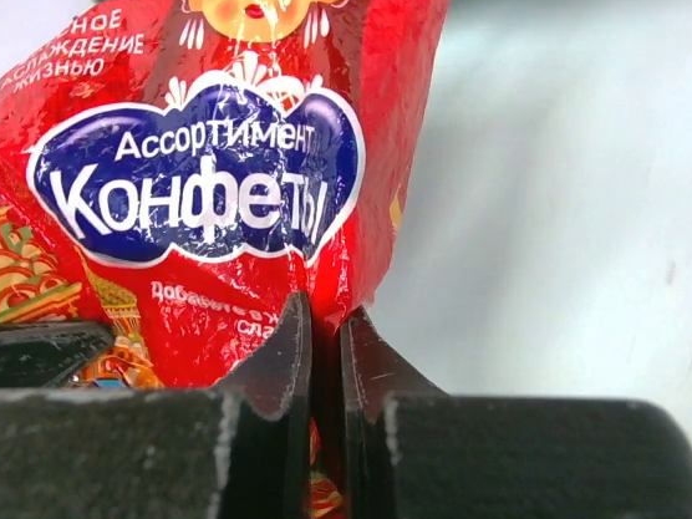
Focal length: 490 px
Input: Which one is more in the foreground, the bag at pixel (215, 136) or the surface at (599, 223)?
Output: Looks like the bag at pixel (215, 136).
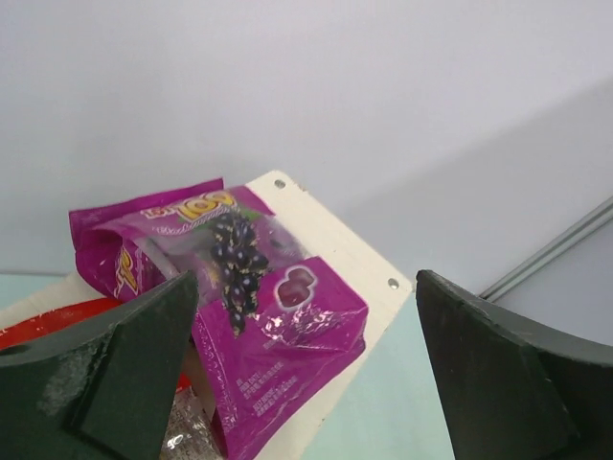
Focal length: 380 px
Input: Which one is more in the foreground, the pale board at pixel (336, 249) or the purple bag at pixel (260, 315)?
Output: Looks like the purple bag.
